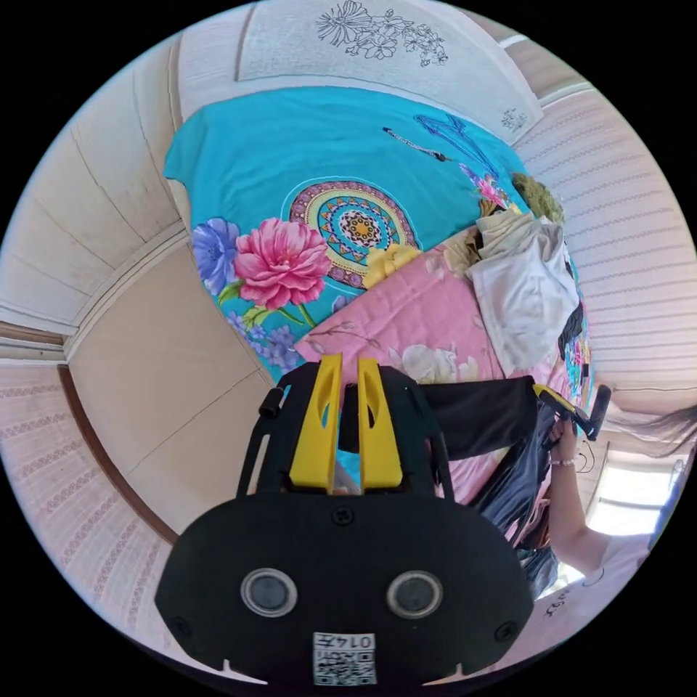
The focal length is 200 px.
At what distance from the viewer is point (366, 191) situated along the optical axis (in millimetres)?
324

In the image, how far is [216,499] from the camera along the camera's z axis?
788 millimetres

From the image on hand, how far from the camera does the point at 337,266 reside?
0.30 metres

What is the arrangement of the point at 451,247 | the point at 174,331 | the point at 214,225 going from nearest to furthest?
the point at 214,225
the point at 451,247
the point at 174,331

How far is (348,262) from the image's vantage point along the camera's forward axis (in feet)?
1.01

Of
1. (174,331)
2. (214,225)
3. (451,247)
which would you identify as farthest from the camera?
(174,331)

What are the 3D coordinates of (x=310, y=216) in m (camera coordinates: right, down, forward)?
(-0.069, -0.230, 0.287)

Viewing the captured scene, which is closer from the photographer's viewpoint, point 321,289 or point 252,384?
point 321,289

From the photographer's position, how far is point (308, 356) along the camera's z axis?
0.29m

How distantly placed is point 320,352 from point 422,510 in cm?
25.7

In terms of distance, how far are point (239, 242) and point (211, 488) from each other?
1156mm

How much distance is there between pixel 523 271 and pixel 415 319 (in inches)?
10.26

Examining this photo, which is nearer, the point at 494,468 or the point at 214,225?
the point at 214,225

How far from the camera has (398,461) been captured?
0.218 ft

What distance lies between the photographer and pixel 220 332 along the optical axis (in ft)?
2.88

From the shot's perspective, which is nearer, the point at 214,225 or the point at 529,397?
the point at 214,225

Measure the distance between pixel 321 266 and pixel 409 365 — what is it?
0.21 metres

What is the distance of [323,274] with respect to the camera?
29.6 cm

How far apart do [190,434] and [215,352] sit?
1.439 feet

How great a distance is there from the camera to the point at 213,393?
0.85 meters

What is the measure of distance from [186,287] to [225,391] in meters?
0.57

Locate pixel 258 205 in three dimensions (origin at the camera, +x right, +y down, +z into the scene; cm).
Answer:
(-15.4, -24.7, 26.1)

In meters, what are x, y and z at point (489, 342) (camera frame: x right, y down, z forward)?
(0.318, -0.034, 0.413)
